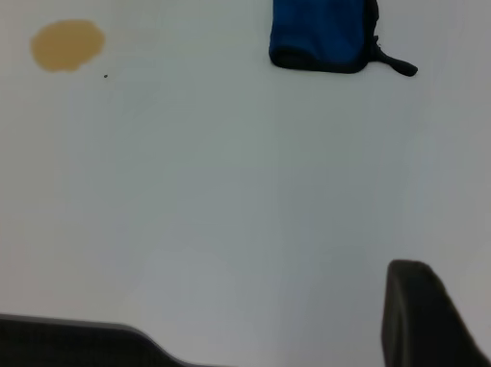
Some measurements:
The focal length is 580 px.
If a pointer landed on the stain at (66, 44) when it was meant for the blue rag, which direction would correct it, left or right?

right

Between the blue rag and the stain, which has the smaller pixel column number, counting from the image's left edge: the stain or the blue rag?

the stain

